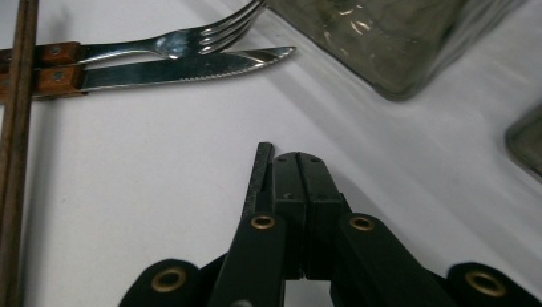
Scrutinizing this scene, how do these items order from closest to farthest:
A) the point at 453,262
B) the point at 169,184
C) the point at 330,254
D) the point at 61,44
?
the point at 330,254 → the point at 453,262 → the point at 169,184 → the point at 61,44

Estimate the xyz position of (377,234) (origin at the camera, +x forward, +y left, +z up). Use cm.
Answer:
(6.3, -2.3, -1.8)

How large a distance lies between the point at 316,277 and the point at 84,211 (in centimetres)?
10.2

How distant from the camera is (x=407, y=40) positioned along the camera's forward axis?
0.313 feet

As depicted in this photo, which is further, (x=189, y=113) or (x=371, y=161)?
(x=189, y=113)

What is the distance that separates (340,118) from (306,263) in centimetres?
6.8

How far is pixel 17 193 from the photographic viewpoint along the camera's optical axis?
0.380ft

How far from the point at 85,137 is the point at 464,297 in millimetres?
152

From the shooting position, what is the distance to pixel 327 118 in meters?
0.123

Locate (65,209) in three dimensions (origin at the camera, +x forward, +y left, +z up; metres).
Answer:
(0.122, 0.088, -0.024)

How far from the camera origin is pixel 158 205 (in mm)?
117

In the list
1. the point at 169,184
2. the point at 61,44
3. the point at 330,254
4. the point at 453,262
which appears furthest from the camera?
the point at 61,44

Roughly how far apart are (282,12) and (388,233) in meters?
0.119

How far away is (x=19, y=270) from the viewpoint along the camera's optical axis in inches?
4.31

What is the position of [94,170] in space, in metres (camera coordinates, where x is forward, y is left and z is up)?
(0.127, 0.079, -0.008)

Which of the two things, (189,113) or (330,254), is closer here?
(330,254)

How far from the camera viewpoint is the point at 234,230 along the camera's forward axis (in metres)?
0.109

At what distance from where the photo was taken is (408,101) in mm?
122

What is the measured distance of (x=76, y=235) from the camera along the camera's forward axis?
116mm

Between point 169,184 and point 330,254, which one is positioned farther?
point 169,184

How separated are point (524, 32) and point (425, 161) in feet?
0.261

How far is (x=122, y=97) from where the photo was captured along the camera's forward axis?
14.2 centimetres

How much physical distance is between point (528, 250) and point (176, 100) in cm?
14.7
